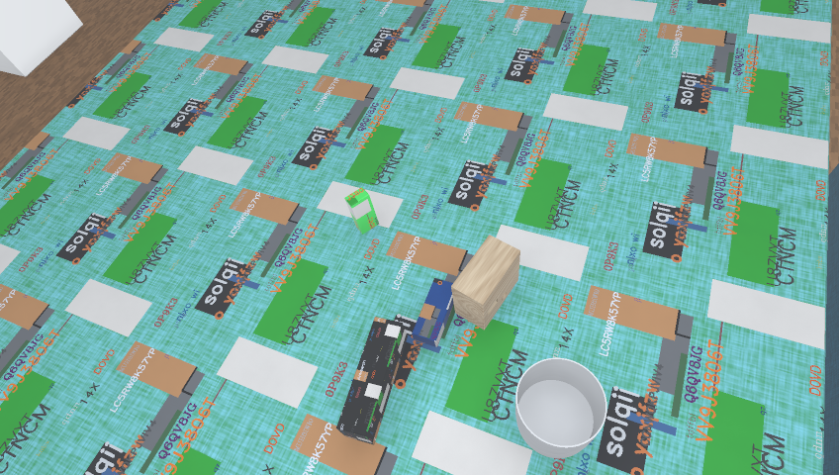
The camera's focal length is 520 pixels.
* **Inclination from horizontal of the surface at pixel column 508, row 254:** 0 degrees
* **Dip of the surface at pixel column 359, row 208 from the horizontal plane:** 90 degrees
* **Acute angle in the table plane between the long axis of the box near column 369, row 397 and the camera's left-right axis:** 74 degrees
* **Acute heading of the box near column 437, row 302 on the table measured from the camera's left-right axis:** 69 degrees
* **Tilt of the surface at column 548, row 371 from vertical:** 2 degrees
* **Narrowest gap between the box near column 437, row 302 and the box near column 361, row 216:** 9.7 centimetres
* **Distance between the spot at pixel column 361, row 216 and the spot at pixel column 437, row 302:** 12.1 centimetres
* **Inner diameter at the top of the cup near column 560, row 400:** 6.3 centimetres
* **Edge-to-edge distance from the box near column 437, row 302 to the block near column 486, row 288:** 0.4 centimetres
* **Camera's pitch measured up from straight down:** 33 degrees
